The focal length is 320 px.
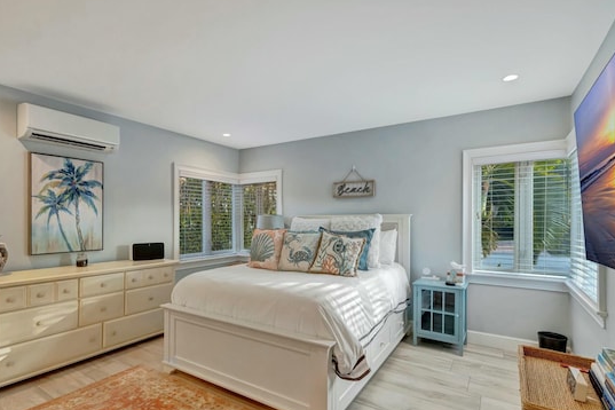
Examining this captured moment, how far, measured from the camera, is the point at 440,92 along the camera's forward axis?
303 cm

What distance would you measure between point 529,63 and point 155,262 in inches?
150

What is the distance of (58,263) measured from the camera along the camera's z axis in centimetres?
297

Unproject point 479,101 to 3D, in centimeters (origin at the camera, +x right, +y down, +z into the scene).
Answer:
(165, -99, 329)

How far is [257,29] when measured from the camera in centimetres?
200

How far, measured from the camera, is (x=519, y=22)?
6.58 ft

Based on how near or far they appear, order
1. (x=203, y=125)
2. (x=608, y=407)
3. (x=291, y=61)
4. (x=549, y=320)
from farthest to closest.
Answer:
(x=203, y=125) → (x=549, y=320) → (x=291, y=61) → (x=608, y=407)

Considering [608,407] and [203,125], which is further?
[203,125]

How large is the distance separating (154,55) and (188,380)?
2499mm

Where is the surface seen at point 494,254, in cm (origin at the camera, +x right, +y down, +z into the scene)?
(195, 53, 350)

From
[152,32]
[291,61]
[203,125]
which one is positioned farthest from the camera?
[203,125]

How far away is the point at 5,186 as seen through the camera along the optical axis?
2634mm

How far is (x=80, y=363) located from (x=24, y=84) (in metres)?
2.50

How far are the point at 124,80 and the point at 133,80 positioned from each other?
0.25 feet

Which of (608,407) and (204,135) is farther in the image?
(204,135)

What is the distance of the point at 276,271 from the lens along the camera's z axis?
10.1 feet

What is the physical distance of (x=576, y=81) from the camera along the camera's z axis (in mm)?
2851

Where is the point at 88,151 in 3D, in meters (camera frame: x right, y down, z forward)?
(-2.28, -0.55, 3.23)

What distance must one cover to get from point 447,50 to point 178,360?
122 inches

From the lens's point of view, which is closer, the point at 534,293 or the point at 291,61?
the point at 291,61

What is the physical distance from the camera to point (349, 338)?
6.54 ft

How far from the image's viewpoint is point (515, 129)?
11.1 ft

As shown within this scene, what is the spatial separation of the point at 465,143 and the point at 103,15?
3.39m
